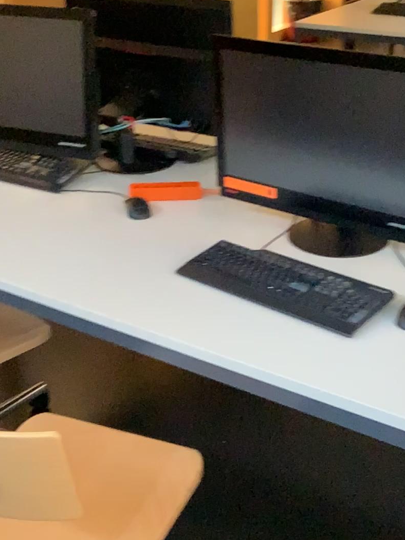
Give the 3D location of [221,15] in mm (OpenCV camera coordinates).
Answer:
(54, -723, 2337)

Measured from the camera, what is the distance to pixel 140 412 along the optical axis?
2.58m

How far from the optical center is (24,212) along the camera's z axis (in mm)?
2168

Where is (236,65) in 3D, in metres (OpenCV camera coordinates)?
(0.08, -0.47, 1.87)

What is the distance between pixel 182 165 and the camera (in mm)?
2431

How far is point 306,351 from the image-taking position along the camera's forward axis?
1.51 m

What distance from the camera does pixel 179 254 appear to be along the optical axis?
191cm

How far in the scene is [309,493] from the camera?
222cm

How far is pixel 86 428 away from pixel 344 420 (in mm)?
605

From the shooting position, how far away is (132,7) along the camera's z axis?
241 centimetres

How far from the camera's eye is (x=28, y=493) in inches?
47.8

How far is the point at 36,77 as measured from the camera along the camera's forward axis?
225 cm

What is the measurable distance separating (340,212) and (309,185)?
0.47 ft

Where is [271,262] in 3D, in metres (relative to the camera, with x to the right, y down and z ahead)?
(0.15, -0.02, 1.82)
